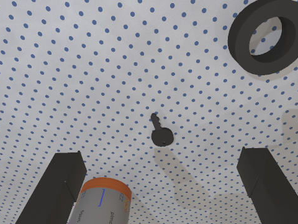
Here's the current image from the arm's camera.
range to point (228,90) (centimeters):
17.9
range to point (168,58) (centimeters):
16.6
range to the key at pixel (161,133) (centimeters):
20.7
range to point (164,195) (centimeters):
27.4
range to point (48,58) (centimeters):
17.2
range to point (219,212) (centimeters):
29.3
